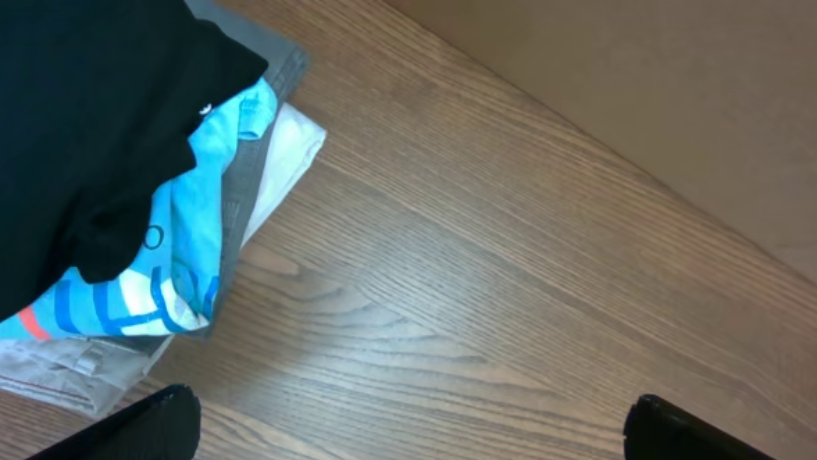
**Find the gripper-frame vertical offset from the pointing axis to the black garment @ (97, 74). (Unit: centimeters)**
5.4 cm up

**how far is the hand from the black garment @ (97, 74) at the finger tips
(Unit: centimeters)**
Roughly 23.4 cm

